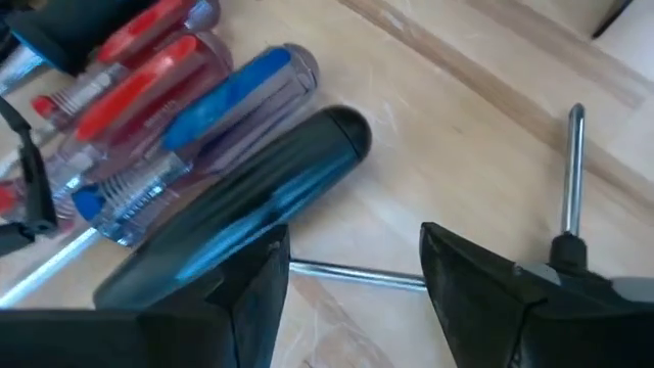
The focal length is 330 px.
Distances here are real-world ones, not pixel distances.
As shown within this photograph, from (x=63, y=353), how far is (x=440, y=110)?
15.4 cm

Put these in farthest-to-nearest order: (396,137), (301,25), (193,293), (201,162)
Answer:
(301,25)
(396,137)
(201,162)
(193,293)

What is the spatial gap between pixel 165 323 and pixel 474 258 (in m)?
0.068

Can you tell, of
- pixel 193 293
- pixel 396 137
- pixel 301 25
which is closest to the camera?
pixel 193 293

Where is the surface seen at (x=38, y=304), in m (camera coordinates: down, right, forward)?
(0.051, -0.121, 0.139)

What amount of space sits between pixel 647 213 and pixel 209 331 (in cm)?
17.5

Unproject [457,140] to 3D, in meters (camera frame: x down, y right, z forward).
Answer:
(-0.020, 0.060, 0.150)

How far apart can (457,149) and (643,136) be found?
8.2 cm

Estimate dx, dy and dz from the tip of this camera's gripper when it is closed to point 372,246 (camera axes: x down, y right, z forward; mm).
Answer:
(8, 9, 29)

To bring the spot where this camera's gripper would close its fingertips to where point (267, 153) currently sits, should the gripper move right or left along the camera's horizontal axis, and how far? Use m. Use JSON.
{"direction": "left", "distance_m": 0.032}

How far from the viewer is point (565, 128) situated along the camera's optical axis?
5.87 inches

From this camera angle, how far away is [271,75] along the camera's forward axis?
0.429 ft

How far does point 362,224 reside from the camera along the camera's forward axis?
0.141 metres

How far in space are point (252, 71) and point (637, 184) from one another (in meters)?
0.168

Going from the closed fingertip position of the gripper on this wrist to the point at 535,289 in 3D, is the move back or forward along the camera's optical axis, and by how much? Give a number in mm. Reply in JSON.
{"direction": "back", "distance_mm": 46}

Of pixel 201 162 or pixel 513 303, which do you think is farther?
pixel 201 162

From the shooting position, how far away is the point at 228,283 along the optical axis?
0.065 m

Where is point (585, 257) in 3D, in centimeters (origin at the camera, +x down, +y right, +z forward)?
(2.8, 10.1, 12.7)

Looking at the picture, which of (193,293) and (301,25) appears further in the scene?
(301,25)

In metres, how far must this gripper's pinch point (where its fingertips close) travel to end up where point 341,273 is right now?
0.032

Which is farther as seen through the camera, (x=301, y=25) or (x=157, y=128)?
(x=301, y=25)

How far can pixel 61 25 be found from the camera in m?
0.150

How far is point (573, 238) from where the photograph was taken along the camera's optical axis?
130mm

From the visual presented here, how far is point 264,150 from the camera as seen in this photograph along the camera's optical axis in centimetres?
12.4

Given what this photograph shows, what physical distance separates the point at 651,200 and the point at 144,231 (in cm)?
20.8

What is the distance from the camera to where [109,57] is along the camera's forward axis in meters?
0.146

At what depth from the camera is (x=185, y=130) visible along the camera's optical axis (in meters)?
0.125
